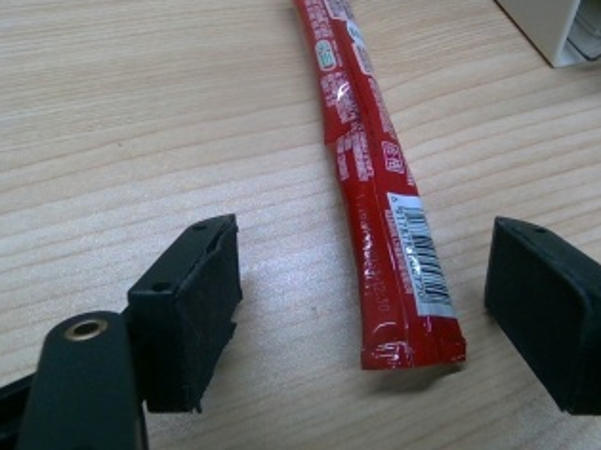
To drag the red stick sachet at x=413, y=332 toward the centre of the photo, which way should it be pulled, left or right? left
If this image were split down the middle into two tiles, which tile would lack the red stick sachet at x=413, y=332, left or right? left
